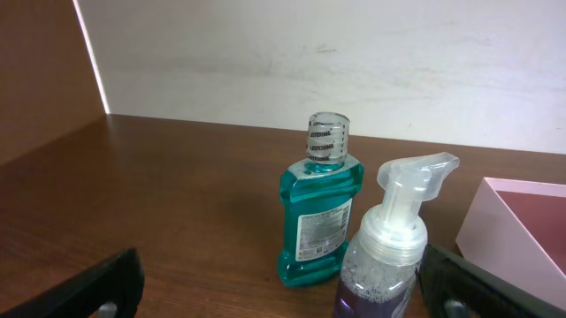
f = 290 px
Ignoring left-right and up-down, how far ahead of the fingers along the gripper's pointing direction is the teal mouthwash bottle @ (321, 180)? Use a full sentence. The fingertips would draw level with the teal mouthwash bottle @ (321, 180) after a forward move of 125 mm.
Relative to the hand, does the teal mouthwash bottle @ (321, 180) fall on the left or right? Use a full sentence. From the hand's current position, the teal mouthwash bottle @ (321, 180) is to the right.
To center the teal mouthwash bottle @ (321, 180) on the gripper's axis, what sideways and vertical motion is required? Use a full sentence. In the gripper's frame, pointing the fingers straight at the teal mouthwash bottle @ (321, 180) calls for a shift of 30 mm right and 42 mm down.
